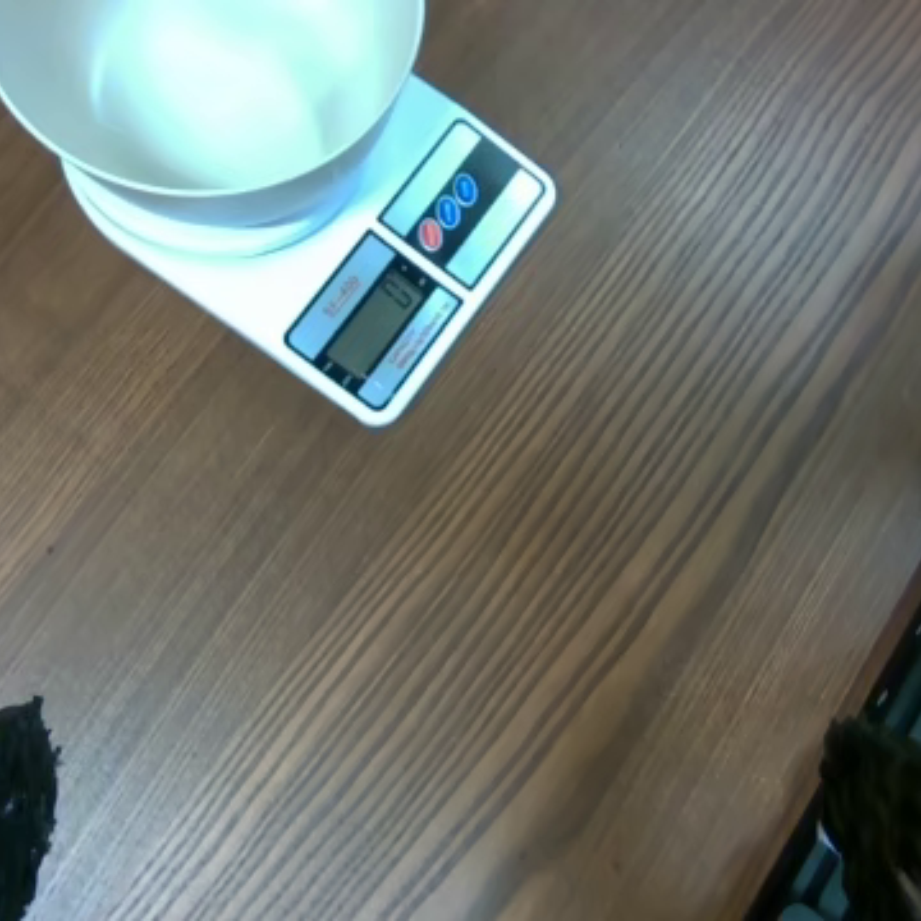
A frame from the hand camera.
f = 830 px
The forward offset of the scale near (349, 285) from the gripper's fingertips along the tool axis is 304 mm.
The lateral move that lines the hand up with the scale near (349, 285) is 49 mm left.
